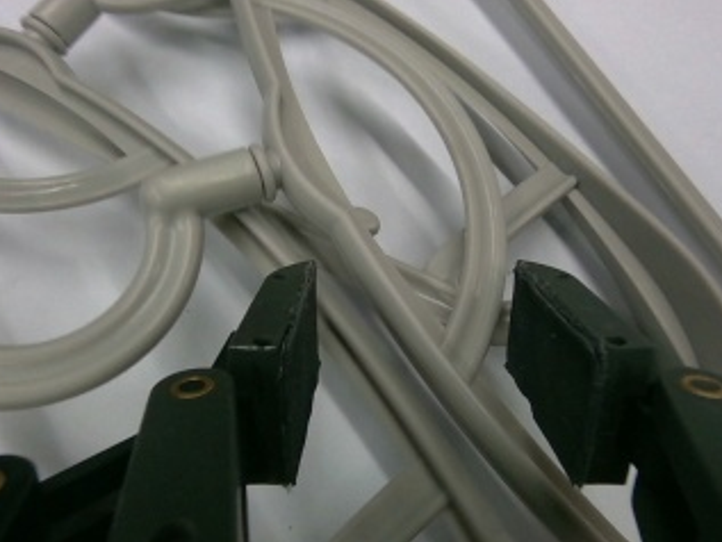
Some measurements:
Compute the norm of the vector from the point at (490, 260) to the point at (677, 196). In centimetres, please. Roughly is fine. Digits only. 8
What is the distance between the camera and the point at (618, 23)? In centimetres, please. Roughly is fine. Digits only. 17
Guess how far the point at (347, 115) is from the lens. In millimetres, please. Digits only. 163
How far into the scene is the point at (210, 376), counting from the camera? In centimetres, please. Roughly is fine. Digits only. 7
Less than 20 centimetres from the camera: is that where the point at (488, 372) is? yes
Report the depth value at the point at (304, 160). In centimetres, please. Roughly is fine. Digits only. 10
